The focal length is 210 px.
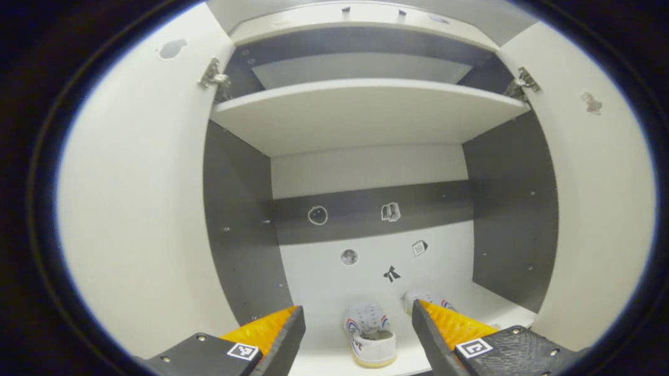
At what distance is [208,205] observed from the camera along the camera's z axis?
203mm

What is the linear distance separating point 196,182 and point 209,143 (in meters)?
0.078

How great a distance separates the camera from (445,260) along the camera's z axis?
1.363 feet

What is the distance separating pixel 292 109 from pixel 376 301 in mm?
467

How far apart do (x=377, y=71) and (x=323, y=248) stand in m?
0.451

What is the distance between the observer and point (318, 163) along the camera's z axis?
0.444 meters

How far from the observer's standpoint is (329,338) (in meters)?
0.280

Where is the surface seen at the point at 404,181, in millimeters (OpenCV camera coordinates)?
(158, -19, 432)

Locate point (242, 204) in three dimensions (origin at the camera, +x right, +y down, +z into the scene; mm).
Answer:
(-145, 27, 293)

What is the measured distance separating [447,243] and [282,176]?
43.6 centimetres

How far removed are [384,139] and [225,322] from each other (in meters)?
0.428

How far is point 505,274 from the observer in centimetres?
27.8

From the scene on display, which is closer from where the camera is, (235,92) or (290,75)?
(235,92)

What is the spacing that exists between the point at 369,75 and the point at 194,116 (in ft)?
1.132

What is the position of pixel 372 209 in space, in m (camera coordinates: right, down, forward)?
(0.083, 0.052, 0.432)

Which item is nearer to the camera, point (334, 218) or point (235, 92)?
point (235, 92)

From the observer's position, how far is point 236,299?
0.204 meters

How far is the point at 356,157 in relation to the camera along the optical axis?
1.448 ft

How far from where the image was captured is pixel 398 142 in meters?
0.417

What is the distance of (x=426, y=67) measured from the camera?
1.024 feet

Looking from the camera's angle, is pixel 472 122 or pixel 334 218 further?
pixel 334 218

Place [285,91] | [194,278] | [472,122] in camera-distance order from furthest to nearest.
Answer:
[472,122]
[285,91]
[194,278]

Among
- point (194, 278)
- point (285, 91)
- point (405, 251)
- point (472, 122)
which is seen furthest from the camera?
point (405, 251)
